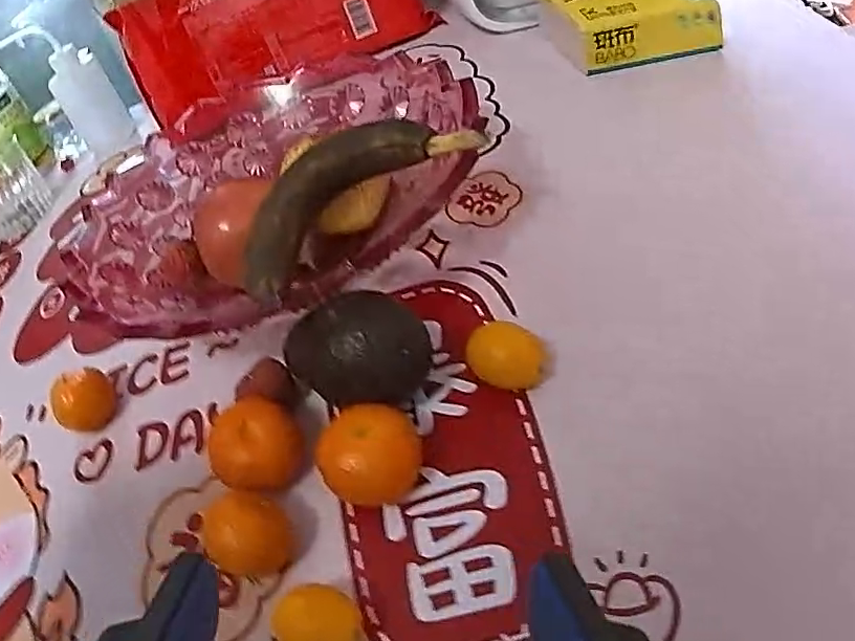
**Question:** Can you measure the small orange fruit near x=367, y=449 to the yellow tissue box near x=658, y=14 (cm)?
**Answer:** About 41.6 cm.

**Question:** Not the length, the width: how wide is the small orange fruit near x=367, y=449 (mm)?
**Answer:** About 45 mm.

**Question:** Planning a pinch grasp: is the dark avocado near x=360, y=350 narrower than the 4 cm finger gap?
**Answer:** No.

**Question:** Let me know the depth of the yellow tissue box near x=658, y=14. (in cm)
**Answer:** About 39.9 cm.

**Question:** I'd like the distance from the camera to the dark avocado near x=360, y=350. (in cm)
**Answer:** About 28.2 cm.

